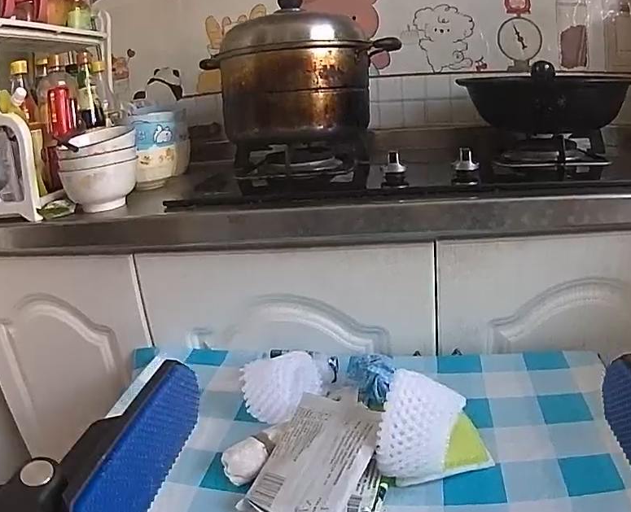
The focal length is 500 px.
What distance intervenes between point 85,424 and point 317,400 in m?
0.56

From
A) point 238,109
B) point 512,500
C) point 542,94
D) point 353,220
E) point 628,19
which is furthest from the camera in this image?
point 628,19

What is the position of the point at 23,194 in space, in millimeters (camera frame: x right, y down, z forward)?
(-464, -86, 687)

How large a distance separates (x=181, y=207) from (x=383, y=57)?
0.61 metres

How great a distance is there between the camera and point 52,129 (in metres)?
0.78

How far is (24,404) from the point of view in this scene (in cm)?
82.3

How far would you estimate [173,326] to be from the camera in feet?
2.30

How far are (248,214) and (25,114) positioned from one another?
40.7 centimetres

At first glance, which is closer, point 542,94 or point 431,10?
point 542,94

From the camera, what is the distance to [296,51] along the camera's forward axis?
0.70 metres

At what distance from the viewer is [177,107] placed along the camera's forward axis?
112.9 cm

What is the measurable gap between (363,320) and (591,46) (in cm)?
83.1

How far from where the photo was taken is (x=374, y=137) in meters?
1.05

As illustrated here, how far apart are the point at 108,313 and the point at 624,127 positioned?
1.09 metres

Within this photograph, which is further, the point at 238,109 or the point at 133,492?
the point at 238,109

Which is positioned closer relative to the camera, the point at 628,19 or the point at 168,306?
the point at 168,306

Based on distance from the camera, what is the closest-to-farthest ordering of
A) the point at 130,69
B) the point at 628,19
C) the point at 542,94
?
the point at 542,94 → the point at 628,19 → the point at 130,69

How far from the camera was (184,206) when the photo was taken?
65.9 cm

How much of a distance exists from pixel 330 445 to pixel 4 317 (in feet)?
2.17

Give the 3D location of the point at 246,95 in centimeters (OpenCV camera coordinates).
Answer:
(-11.3, -24.5, 74.8)

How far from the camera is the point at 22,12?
701 millimetres

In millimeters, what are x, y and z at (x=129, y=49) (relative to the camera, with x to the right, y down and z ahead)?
(-478, -491, 1103)

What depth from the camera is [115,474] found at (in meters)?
0.08
